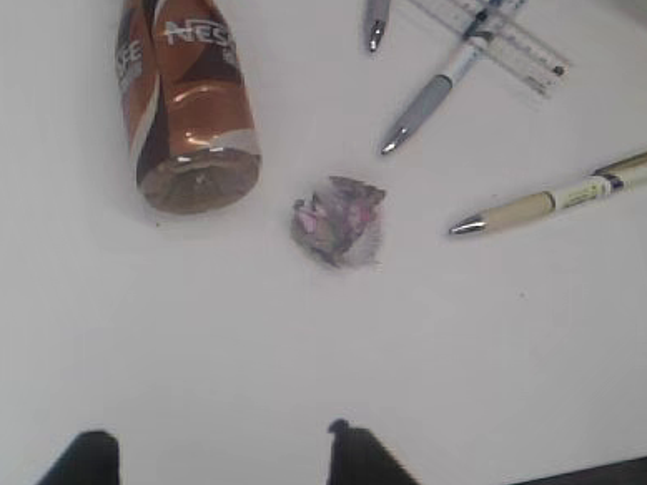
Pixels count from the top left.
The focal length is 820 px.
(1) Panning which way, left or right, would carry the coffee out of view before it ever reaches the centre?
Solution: right
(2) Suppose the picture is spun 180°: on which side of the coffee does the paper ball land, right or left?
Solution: left
